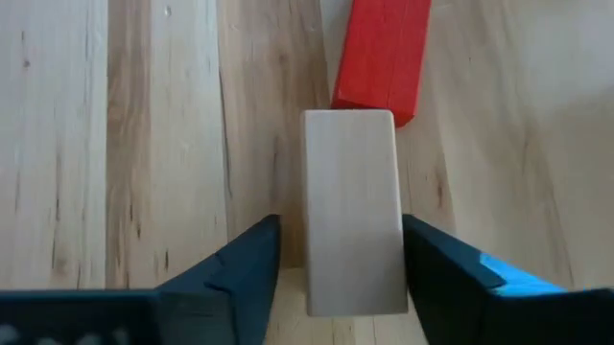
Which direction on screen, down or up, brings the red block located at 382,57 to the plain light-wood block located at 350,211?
down

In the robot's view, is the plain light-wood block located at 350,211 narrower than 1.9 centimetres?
no

